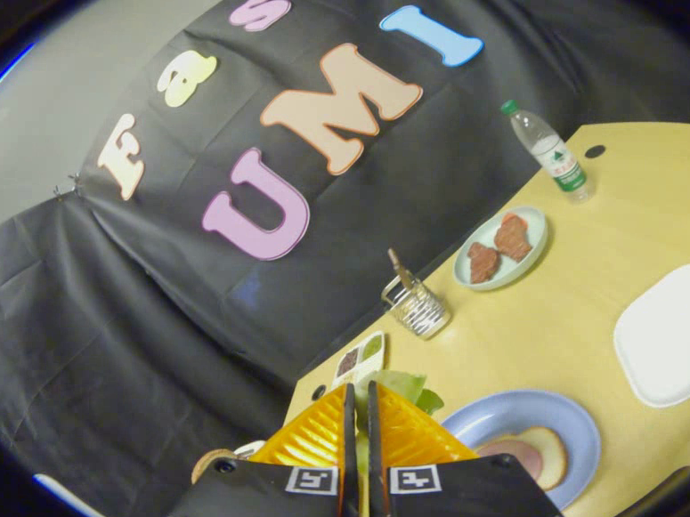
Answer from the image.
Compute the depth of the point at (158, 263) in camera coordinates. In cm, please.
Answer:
86.3 centimetres
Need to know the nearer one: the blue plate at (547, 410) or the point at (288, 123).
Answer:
the blue plate at (547, 410)
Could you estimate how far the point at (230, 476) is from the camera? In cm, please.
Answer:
5.4 centimetres
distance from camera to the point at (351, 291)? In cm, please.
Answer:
85.9 centimetres
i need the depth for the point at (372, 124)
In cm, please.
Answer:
72.0 centimetres
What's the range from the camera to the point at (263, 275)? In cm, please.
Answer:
86.5 centimetres
